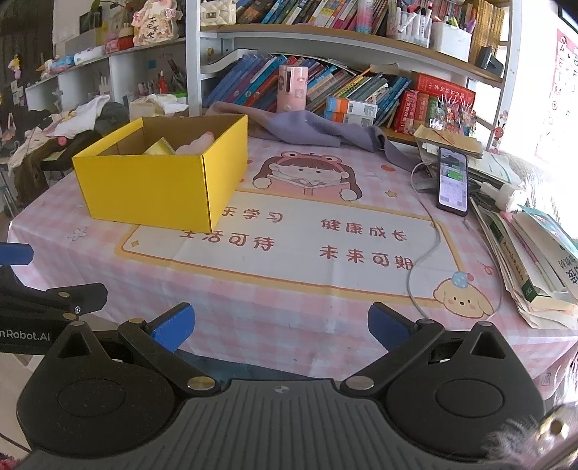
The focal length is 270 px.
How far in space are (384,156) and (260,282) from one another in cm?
53.2

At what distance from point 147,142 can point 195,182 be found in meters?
0.289

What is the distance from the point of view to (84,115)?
66.3 cm

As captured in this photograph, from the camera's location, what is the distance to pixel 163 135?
48.7cm

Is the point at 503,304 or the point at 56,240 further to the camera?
the point at 56,240

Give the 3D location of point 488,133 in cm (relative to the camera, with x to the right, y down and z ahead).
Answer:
(64.3, -32.9, 59.4)

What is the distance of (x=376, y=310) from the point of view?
11.8 centimetres

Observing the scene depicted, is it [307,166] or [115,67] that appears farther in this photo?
[115,67]

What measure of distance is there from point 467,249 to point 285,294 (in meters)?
0.323

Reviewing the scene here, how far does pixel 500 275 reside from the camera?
0.325m

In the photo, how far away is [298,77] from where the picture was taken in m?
0.635

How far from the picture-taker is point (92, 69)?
92.4 centimetres

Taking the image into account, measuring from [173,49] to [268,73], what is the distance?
0.531m

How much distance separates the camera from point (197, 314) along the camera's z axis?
12.50 inches

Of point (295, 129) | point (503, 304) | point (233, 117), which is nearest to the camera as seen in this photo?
point (503, 304)

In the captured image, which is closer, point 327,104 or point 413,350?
point 413,350

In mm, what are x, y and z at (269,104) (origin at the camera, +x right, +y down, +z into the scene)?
(-30, -425, 767)

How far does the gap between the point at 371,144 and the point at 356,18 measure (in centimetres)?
37.9

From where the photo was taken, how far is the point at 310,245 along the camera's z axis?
36.1cm

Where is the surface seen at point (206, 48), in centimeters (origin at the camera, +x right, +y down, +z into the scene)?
(-24.7, -65.0, 72.2)

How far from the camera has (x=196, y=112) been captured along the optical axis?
74.7cm

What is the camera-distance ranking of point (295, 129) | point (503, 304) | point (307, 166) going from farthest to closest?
1. point (295, 129)
2. point (307, 166)
3. point (503, 304)

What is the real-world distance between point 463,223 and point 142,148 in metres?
0.672
